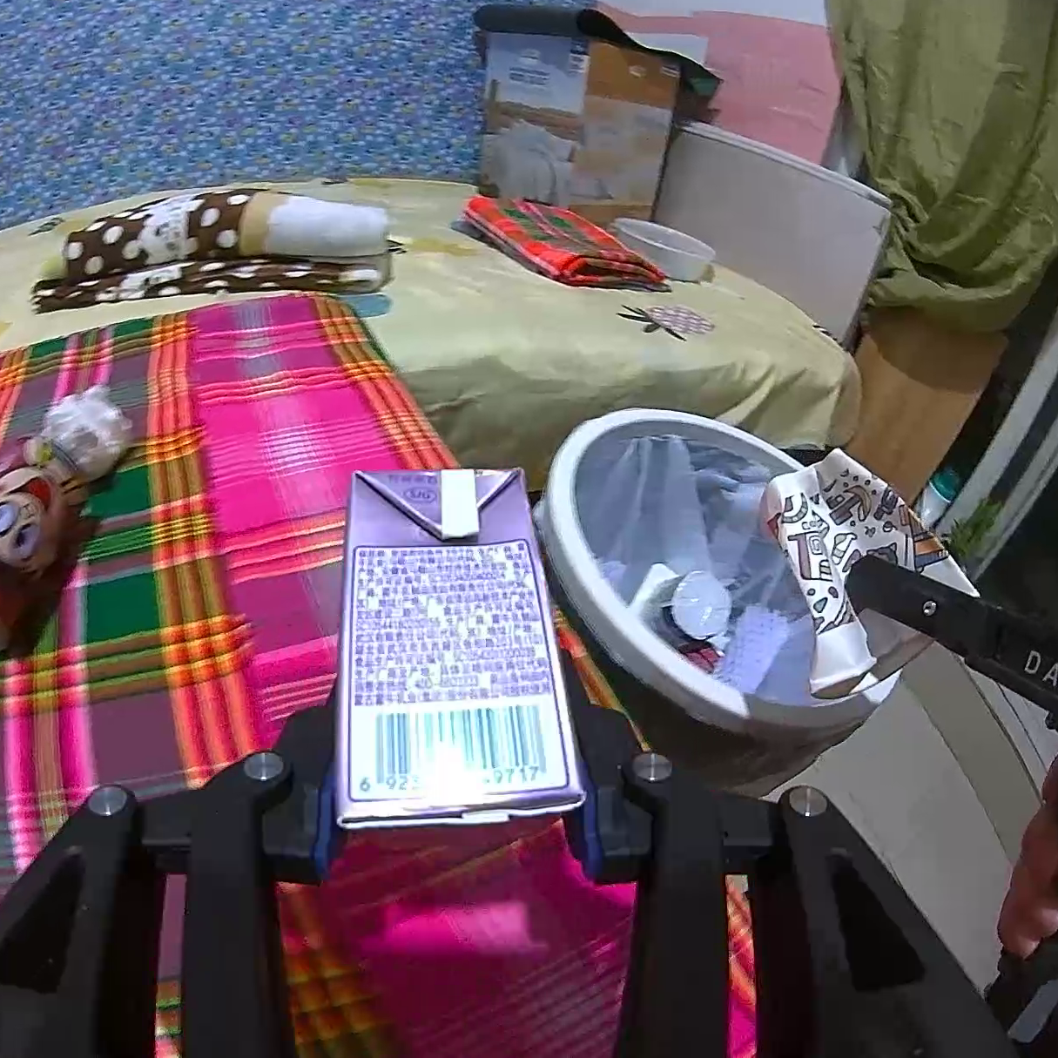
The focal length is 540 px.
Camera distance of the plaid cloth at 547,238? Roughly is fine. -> 823 millimeters
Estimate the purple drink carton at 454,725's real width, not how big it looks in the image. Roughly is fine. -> 35 millimeters
